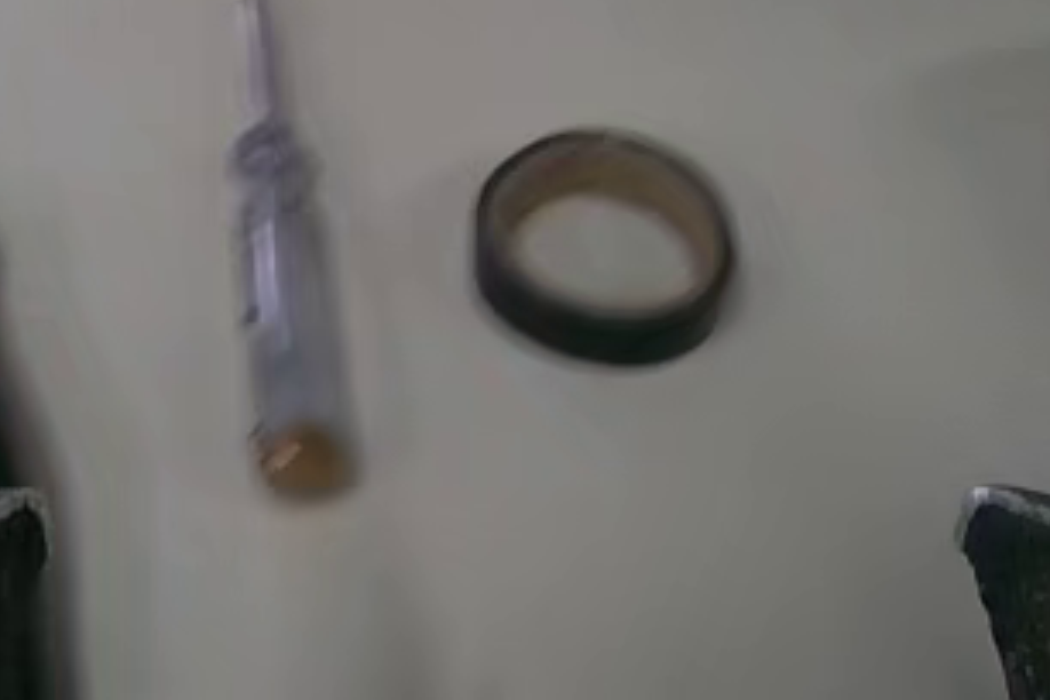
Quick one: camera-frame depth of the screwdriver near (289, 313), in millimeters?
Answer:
Maybe 206 millimeters.
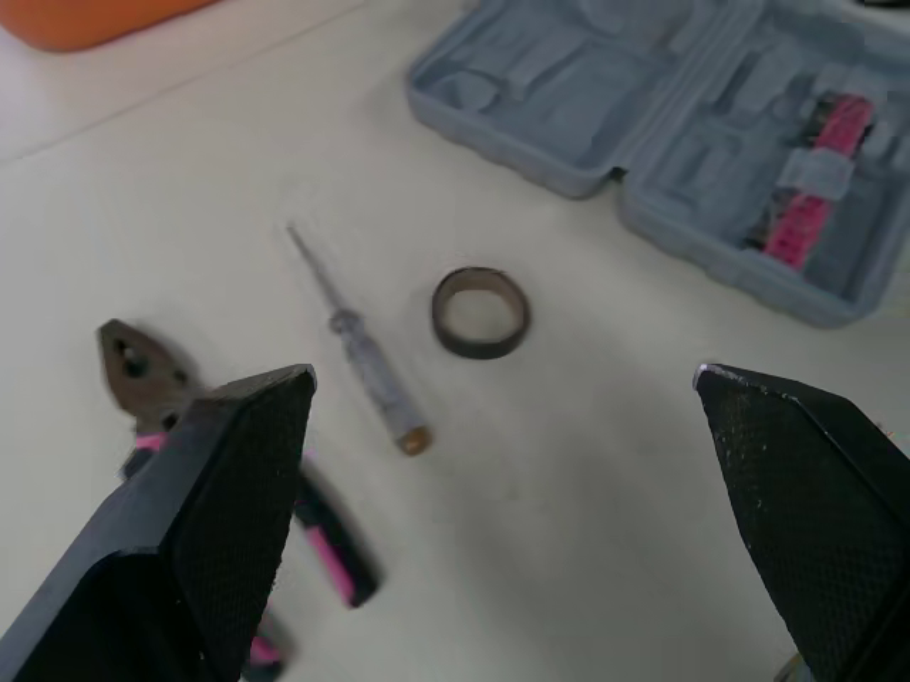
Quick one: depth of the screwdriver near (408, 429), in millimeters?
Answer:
Maybe 216 millimeters.
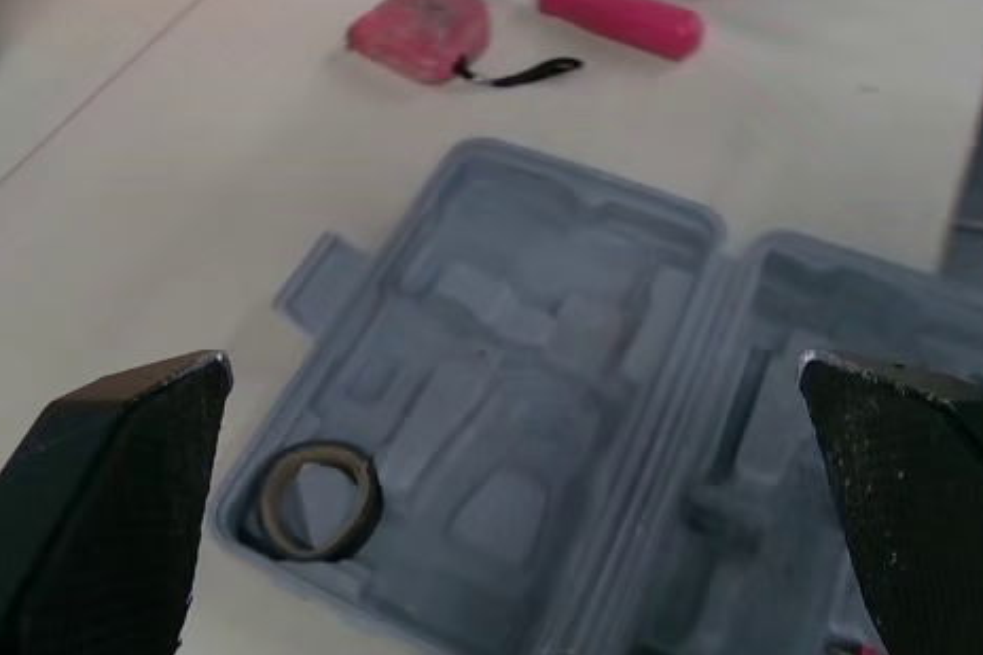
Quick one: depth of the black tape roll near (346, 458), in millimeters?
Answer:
Maybe 285 millimeters.
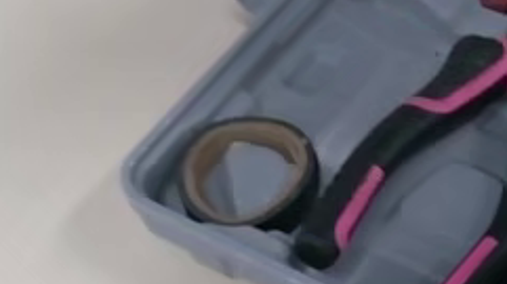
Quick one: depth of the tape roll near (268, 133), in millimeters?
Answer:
Maybe 259 millimeters.
